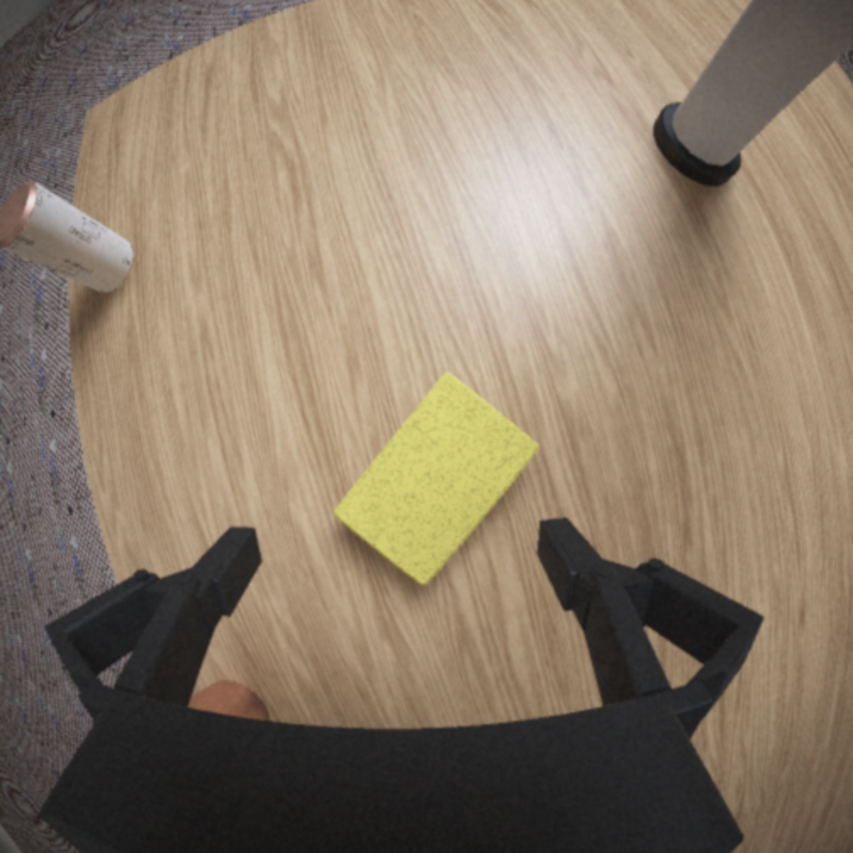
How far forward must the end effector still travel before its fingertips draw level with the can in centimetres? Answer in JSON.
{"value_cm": 12.8}

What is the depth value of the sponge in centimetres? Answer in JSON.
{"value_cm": 25.6}

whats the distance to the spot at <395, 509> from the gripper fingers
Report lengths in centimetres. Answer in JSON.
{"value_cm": 12.3}

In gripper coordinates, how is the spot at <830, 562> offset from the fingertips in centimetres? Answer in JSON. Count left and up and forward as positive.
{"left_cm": -39.8, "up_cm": -12.7, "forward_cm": 10.1}

